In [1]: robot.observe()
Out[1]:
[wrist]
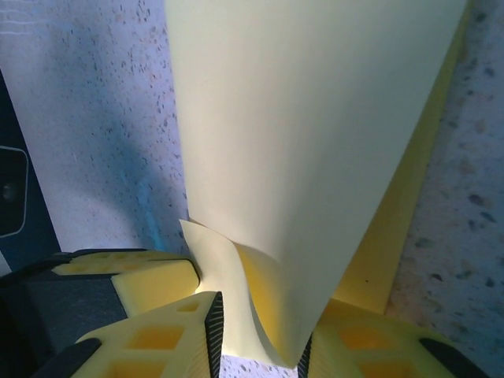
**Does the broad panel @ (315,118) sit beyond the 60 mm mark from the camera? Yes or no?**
yes

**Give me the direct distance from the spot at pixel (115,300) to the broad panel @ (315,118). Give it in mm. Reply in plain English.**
Close to 108 mm.

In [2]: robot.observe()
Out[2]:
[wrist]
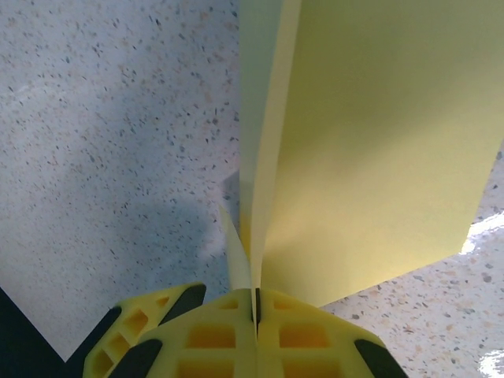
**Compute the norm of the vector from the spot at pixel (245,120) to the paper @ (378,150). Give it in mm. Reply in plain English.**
Close to 58 mm.

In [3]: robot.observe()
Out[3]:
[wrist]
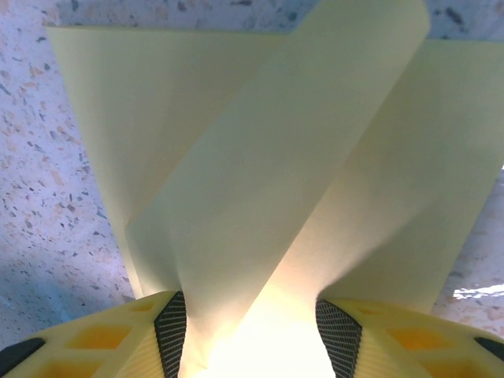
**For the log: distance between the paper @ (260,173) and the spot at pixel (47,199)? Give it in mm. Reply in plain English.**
~80 mm

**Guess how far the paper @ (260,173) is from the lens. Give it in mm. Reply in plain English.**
Around 70 mm.

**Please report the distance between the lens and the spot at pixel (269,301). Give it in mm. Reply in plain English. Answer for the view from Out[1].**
Approximately 111 mm.

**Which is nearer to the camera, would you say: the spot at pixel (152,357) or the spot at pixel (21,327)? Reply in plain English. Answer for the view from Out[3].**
The spot at pixel (152,357) is closer to the camera.

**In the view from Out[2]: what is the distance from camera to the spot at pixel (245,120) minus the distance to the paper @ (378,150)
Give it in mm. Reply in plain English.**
Approximately 31 mm.

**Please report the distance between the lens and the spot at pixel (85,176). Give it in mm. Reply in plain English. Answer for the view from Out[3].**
The spot at pixel (85,176) sits about 93 mm away.

